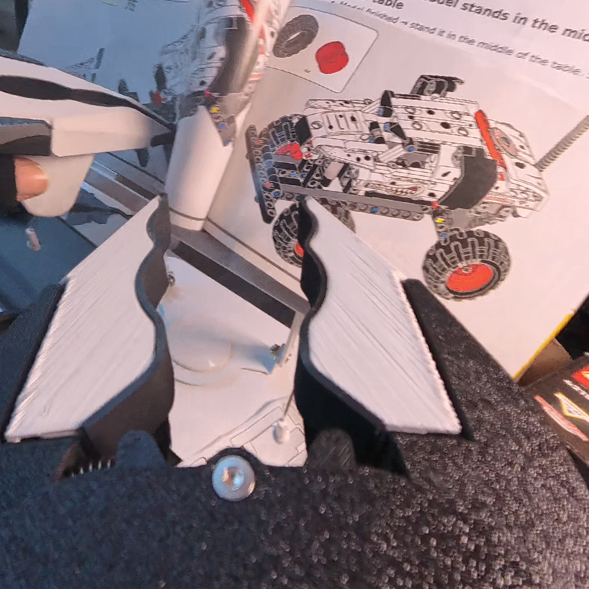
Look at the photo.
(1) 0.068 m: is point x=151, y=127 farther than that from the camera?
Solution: Yes
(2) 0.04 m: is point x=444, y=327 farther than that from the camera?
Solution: Yes
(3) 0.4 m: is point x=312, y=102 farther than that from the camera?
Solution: No
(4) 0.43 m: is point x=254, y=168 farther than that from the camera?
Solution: No
